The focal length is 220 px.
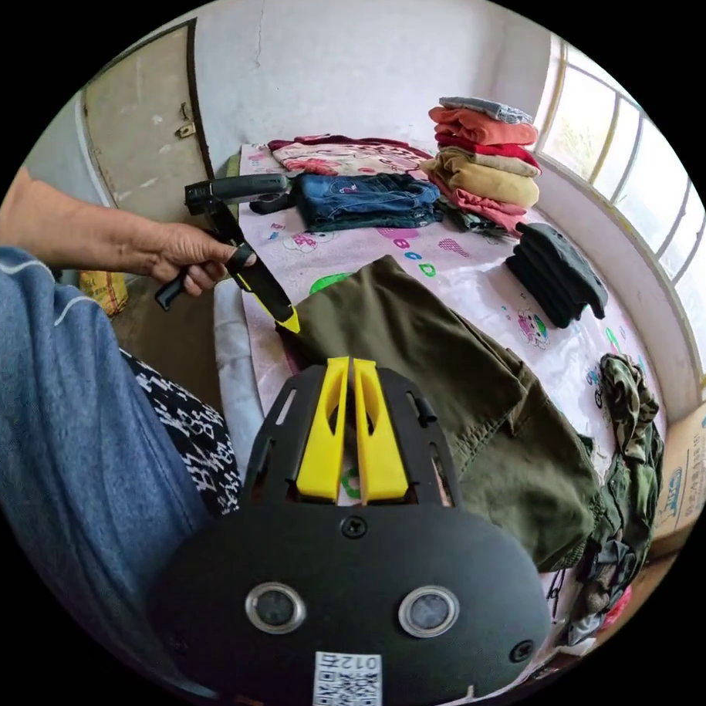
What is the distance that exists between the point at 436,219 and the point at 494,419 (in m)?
0.746

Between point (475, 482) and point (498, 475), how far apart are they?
2.09 inches

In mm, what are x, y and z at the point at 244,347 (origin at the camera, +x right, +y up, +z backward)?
(-204, 11, -374)

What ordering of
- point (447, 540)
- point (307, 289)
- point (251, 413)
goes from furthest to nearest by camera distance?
point (307, 289), point (251, 413), point (447, 540)

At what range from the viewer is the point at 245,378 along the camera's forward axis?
0.348 meters

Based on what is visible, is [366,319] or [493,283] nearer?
[366,319]

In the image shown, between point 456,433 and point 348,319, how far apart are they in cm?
26.6

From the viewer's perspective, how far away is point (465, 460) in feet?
0.937

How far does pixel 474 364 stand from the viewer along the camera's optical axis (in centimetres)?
33.5

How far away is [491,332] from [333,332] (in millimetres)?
391

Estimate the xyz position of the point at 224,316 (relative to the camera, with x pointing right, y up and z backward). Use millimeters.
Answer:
(-272, 78, -408)

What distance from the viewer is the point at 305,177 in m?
0.645

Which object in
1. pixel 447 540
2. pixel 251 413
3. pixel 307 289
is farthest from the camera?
pixel 307 289

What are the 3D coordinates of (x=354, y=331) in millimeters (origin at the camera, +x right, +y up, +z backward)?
(3, 37, -370)

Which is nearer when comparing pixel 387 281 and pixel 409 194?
pixel 387 281

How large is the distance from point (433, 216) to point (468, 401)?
708 millimetres

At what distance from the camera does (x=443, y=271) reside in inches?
21.49

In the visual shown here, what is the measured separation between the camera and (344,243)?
1.847ft

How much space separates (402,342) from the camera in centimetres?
37.6

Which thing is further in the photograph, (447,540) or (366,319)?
(366,319)

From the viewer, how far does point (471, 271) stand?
1.879 feet

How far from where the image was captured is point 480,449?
293mm

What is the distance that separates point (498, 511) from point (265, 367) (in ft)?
1.547
